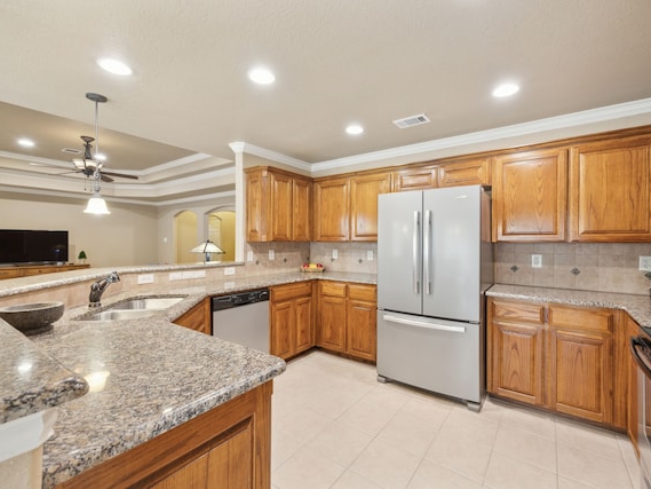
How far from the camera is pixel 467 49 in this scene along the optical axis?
5.81ft

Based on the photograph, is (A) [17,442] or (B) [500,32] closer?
(A) [17,442]

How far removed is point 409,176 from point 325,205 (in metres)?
1.18

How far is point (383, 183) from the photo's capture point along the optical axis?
11.6 feet

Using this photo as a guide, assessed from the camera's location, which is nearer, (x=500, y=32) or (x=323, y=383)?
(x=500, y=32)

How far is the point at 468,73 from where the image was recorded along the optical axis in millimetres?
2025

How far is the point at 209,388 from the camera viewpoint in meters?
0.86

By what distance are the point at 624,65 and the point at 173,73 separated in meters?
2.91

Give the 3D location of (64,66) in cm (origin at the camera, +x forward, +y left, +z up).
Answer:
(208, 166, 114)

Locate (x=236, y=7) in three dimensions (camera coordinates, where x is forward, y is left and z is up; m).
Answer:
(1.53, 0.43, 1.16)

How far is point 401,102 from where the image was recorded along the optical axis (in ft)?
8.10

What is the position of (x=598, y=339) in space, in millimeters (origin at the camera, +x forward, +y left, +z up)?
(2086, -1935, -670)

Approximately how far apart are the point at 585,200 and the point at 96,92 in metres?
3.87

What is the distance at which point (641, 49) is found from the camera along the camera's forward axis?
170cm

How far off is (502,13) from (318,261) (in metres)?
3.47

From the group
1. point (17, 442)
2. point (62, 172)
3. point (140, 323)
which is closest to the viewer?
point (17, 442)

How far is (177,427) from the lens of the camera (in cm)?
80

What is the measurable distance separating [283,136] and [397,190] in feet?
4.51

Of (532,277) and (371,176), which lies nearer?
(532,277)

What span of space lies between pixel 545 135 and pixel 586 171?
1.88ft

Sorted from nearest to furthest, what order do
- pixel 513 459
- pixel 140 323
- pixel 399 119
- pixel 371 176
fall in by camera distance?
pixel 140 323 → pixel 513 459 → pixel 399 119 → pixel 371 176

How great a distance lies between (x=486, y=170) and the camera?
2821 millimetres

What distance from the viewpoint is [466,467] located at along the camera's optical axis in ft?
6.00
